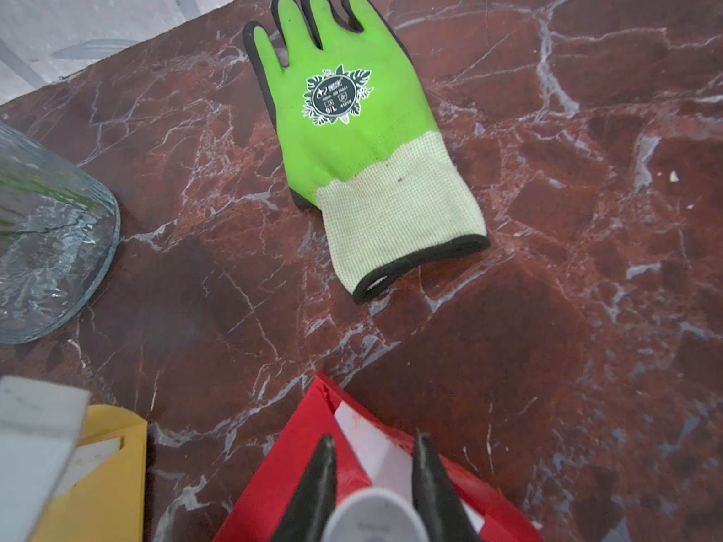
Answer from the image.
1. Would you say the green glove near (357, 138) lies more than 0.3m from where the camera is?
Nope
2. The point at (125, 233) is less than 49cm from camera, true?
Yep
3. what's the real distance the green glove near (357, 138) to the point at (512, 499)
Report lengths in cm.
About 18.5cm
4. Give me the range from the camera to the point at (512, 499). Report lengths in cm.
About 12.1cm
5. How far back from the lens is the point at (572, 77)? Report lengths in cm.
About 17.5cm
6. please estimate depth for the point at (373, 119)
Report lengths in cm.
About 18.8cm
